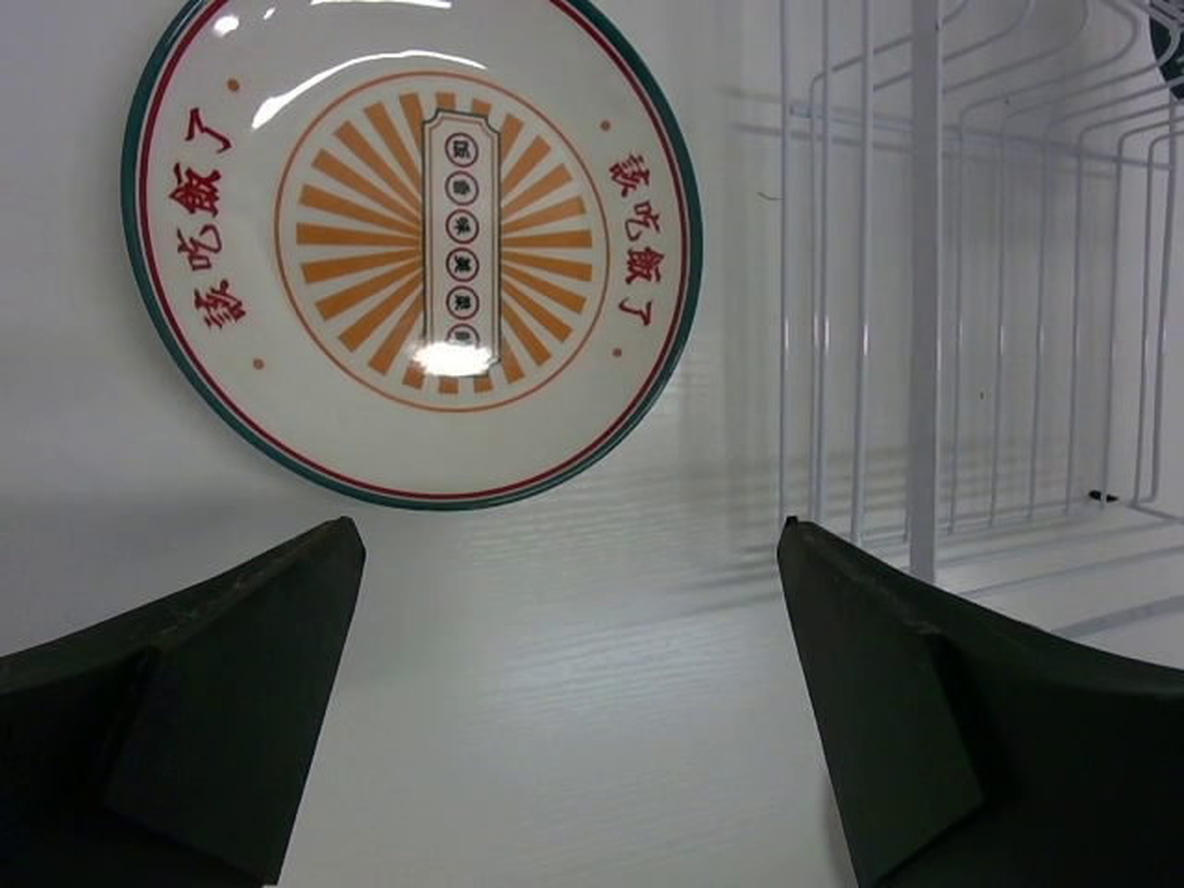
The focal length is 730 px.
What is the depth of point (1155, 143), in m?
0.44
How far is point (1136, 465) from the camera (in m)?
0.45
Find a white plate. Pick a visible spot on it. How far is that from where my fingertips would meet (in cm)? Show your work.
Where the fingertips would meet: at (565, 534), depth: about 14.9 cm
White plate: at (413, 226), depth: about 26.3 cm
Ahead = object depth - fingertip depth = 26.3 - 14.9 = 11.4 cm
Right of the fingertips: about -6.1 cm
Down from the fingertips: about -9.8 cm
Straight-line distance = sqrt(ahead^2 + right^2 + down^2) = sqrt(11.4^2 + (-6.1)^2 + (-9.8)^2) = 16.2 cm
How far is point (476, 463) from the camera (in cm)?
27.0
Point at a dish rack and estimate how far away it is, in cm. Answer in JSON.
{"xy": [981, 148], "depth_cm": 38.1}
